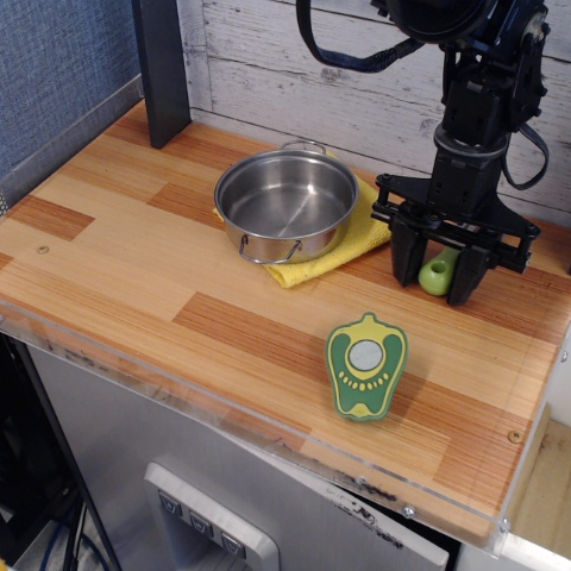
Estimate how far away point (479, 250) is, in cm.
42.6
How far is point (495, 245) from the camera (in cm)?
43.0
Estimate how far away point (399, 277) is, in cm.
47.3
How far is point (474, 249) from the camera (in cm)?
42.7
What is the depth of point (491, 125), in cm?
38.2
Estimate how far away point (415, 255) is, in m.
0.476
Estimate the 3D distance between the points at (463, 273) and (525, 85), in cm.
11.9
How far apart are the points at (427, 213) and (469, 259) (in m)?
0.045
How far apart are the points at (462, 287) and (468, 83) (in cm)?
12.8
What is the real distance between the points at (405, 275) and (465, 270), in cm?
4.7
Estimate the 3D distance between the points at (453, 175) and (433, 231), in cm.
4.7
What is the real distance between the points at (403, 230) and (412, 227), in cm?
0.6
